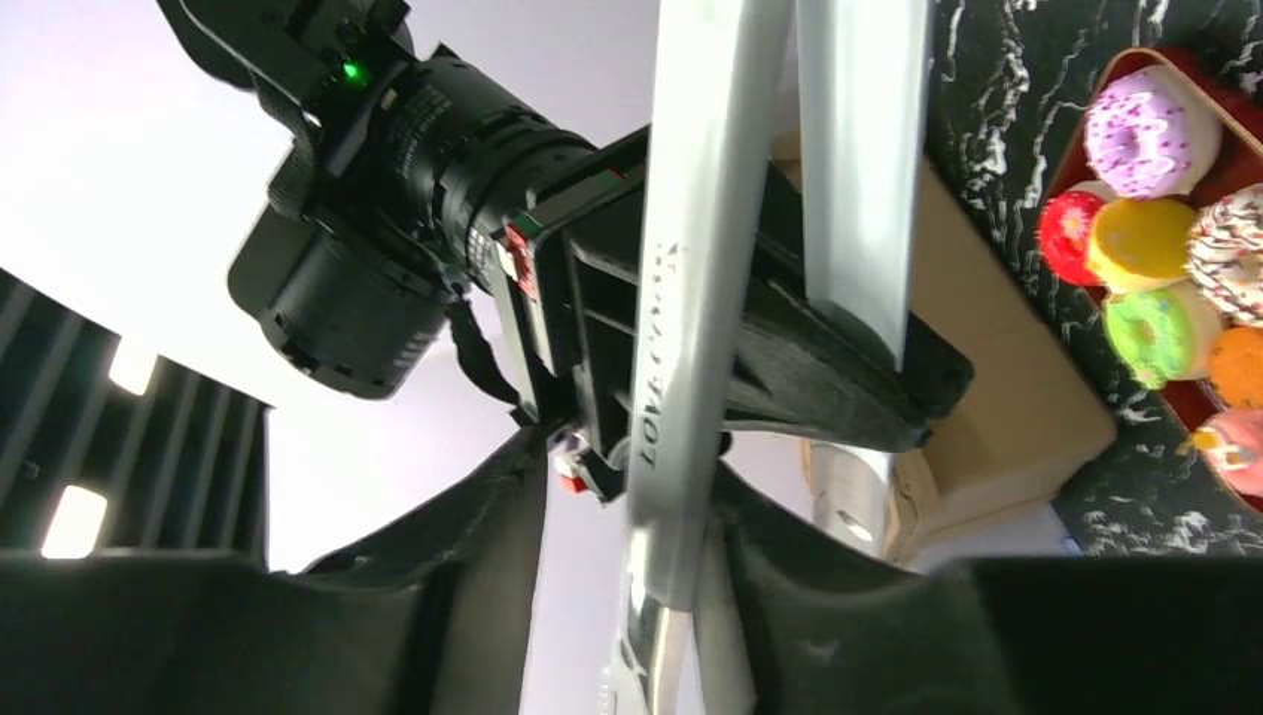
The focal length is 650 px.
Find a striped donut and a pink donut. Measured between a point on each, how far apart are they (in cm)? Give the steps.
Striped donut: pixel (1225, 234), depth ≈ 30.4 cm
Pink donut: pixel (1155, 130), depth ≈ 32.5 cm
Offset across the image ≈ 6.0 cm
Depth offset = 32.5 − 30.4 = 2.1 cm
Total distance = √(offset across the image² + depth offset²) = √(6.0² + 2.1²) = 6.4 cm
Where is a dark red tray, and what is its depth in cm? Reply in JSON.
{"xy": [1190, 398], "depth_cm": 39.5}
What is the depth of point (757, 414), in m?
0.145
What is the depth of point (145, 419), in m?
2.426
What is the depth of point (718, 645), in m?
0.089
